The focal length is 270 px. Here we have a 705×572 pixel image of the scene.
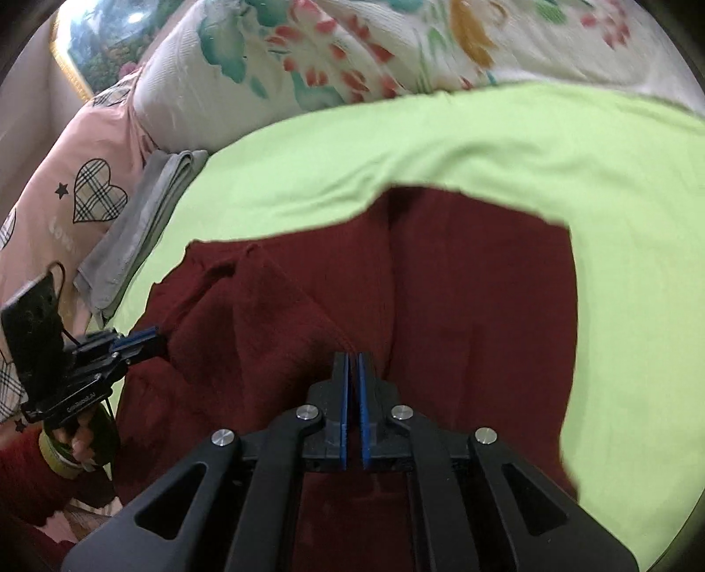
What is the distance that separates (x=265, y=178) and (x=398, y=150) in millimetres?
206

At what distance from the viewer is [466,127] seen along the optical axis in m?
0.232

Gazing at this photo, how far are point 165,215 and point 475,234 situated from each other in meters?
0.627

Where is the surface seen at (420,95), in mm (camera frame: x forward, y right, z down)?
(311, 105, -286)

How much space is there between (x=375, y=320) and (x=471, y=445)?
0.347ft

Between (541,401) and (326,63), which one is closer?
(541,401)

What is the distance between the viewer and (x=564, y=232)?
13.1 cm

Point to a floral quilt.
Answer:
(309, 57)

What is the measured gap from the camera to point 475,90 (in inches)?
10.59

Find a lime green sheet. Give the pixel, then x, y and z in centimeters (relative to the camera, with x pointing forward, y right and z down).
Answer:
[441,145], at (23.6, 9.4, -14.7)

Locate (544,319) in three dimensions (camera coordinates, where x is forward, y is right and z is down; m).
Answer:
(0.115, 0.103, 0.015)

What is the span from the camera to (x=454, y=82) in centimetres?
27.8

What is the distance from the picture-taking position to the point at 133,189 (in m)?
0.581

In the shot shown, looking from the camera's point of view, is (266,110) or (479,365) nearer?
(479,365)

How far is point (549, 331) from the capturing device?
11.0 centimetres

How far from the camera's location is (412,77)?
29.9 centimetres

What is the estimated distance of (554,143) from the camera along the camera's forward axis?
174 mm

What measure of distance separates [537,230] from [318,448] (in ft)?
0.569

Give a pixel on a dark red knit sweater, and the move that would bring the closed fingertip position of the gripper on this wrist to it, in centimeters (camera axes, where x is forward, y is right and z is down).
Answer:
[463,308], offset (1.6, 6.5, -2.6)

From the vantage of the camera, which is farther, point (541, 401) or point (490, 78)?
point (490, 78)
